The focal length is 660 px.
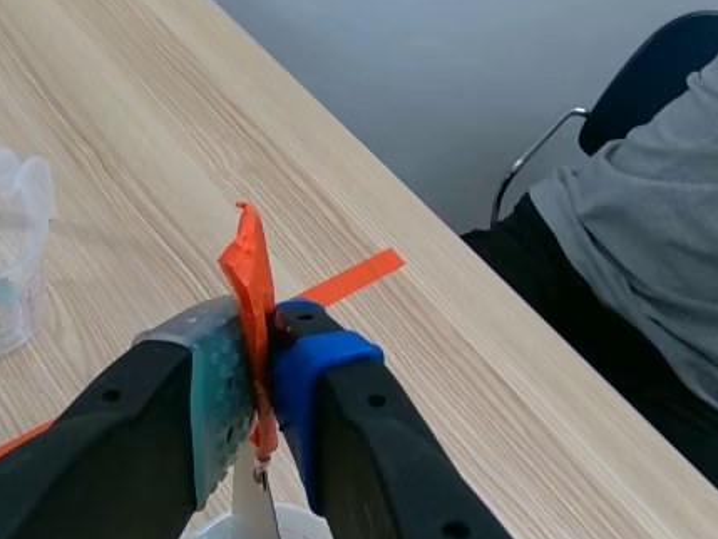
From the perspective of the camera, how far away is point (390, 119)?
3.430ft

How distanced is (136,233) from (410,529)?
1.506ft

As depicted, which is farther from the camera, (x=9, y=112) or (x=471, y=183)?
(x=471, y=183)

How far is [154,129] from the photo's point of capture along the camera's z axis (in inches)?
22.09

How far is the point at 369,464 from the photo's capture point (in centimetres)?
7.7

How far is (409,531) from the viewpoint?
6.5cm

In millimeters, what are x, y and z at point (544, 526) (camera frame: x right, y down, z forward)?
(121, 167, 421)

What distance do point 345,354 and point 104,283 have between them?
39.4 cm

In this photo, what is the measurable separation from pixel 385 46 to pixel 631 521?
72.7cm

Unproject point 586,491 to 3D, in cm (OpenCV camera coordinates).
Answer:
(15.5, 15.2, 44.5)

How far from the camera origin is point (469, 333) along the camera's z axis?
0.505 metres

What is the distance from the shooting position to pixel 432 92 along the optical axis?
3.301 feet

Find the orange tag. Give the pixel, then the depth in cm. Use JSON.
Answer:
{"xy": [246, 272], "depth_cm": 11.6}

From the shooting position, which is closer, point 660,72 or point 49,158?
point 49,158

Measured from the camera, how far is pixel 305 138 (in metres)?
0.600

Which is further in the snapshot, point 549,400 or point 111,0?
point 111,0

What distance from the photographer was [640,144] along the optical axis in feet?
2.488

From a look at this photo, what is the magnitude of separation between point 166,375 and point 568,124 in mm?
928
